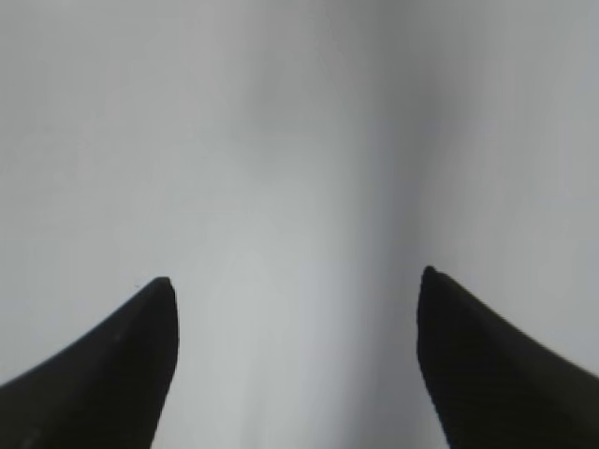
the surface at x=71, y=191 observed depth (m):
0.29
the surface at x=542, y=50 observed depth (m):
0.28
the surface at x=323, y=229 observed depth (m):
0.29
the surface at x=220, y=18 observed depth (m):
0.28
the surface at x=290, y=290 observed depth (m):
0.30
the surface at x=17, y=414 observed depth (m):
0.06
